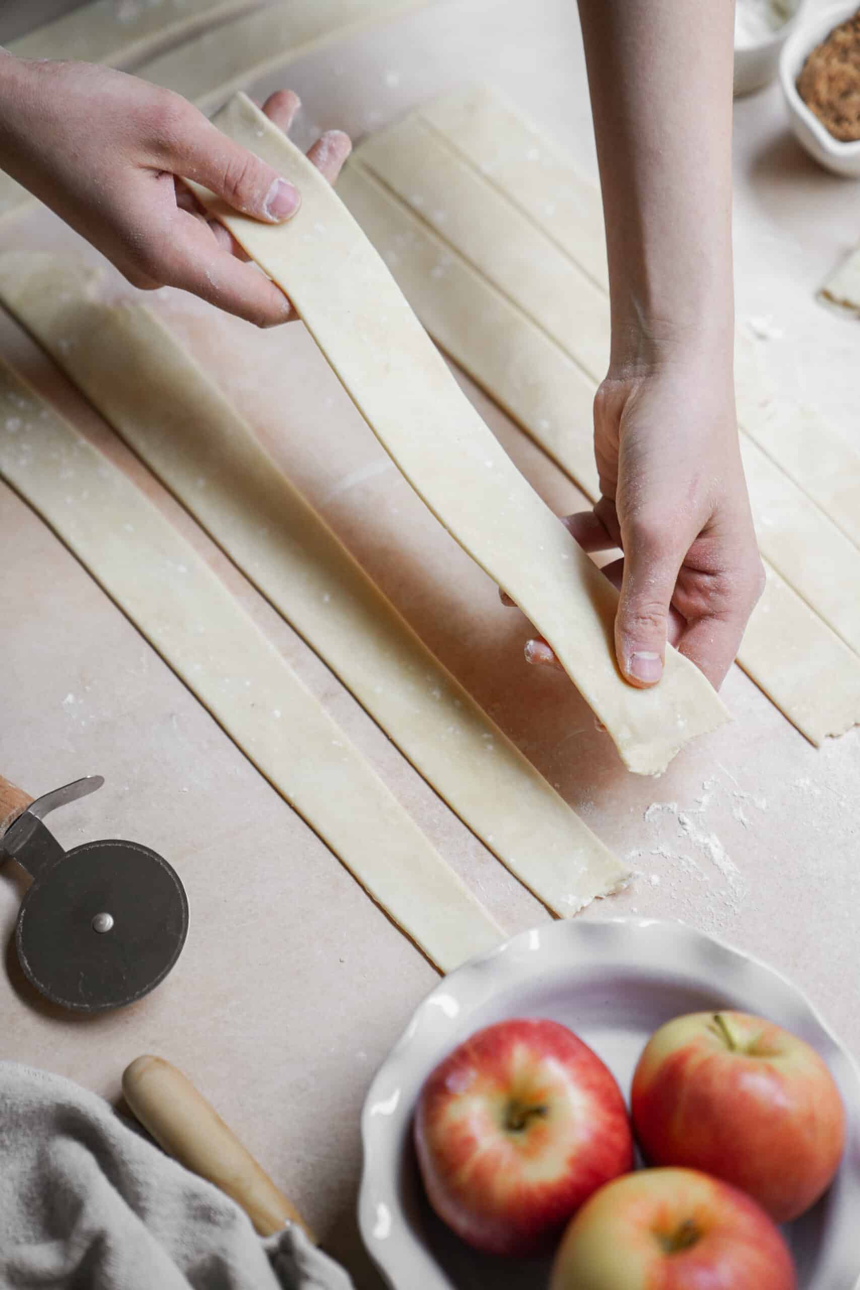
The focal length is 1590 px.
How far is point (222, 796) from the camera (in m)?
0.625
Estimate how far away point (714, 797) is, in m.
0.634
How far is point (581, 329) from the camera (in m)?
0.721
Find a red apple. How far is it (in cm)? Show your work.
Pixel: (519, 1134)
Opposite edges: (472, 1242), (565, 1028)
Size in pixels = √((565 - 472)² + (1242 - 1028)²) = 233 px
Physical size ≈ 7.2 cm
Depth = focal length · physical size / size in pixels = 1590 · 7.2 / 233 = 49.1 cm
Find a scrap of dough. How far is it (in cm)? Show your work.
Pixel: (455, 450)
Opposite edges: (218, 115), (672, 755)
Size in pixels = √((672 - 218)² + (755 - 115)²) = 785 px
Physical size ≈ 31.1 cm
Depth = focal length · physical size / size in pixels = 1590 · 31.1 / 785 = 63.0 cm
